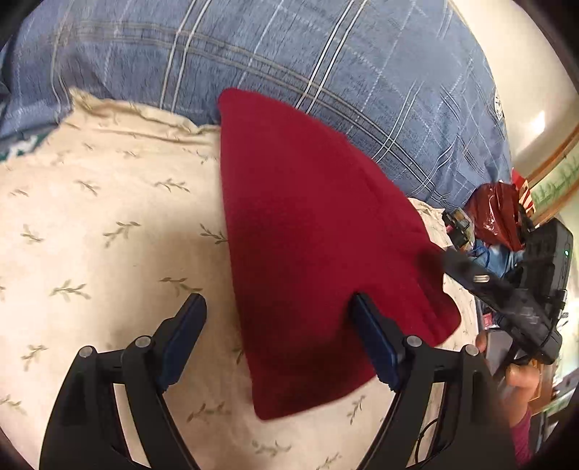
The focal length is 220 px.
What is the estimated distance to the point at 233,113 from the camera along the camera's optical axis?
17.1cm

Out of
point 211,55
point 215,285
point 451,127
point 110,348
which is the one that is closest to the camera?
point 110,348

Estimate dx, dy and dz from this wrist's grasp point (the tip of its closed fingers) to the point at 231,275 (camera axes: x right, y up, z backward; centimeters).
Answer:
(-3.1, 1.0, -1.0)

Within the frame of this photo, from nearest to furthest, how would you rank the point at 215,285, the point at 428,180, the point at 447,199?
the point at 215,285 < the point at 428,180 < the point at 447,199

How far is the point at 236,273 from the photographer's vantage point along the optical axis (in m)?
0.13

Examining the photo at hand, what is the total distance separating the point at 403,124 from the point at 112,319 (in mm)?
413

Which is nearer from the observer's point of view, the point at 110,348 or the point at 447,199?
the point at 110,348

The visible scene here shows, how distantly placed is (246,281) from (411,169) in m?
0.38

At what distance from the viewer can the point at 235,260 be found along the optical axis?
129 millimetres

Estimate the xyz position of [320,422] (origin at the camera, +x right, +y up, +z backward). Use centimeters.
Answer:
(2.9, -12.7, -11.1)

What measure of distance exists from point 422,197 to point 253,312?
46.9 centimetres

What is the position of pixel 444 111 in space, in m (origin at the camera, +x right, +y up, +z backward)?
(0.298, 0.225, -0.272)

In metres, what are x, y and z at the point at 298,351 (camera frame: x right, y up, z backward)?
(0.010, -0.061, -0.107)

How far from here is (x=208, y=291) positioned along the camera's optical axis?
128 mm

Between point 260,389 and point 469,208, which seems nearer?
point 260,389

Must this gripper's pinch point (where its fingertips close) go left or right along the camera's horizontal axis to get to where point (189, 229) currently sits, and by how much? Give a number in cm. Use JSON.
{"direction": "left", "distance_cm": 6.0}

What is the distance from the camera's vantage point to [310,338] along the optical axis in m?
0.11

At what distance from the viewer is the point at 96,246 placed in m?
0.10

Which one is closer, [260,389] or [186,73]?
[260,389]

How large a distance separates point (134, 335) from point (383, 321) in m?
0.12

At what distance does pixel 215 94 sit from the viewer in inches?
7.55

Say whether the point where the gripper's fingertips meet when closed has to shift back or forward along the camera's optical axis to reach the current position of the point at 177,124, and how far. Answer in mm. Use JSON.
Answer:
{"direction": "forward", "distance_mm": 64}

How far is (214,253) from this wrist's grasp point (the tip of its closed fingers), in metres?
0.05

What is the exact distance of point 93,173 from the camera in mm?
121

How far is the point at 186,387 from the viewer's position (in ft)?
0.30

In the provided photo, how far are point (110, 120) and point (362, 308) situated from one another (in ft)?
0.87

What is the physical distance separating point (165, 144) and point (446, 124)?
1.479 ft
